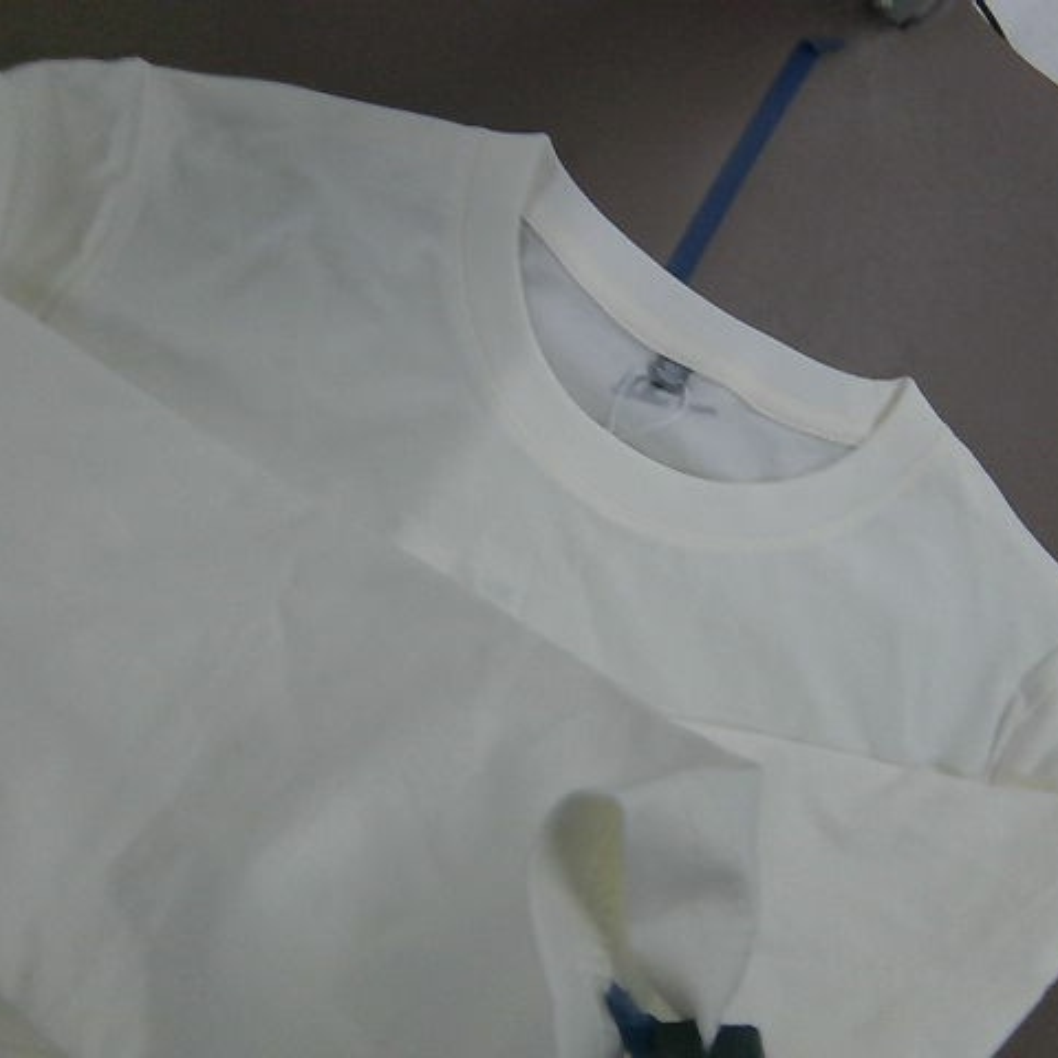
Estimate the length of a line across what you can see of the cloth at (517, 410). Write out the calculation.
Actual span ~ 44.4 cm
Opposite edges: (196, 76), (1057, 973)
Span in pixels = sqrt((1057 - 196)**2 + (973 - 76)**2) = 1243 px
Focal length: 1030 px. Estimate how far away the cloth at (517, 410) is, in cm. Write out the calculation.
Depth = focal length * actual span / span in pixels = 1030 * 44.4 / 1243 = 36.8 cm
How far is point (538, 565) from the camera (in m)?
0.35
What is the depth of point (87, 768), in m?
0.22
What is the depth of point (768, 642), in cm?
37.2
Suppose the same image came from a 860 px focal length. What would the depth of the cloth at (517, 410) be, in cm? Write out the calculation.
Depth = focal length * actual span / span in pixels = 860 * 44.4 / 1243 = 30.7 cm
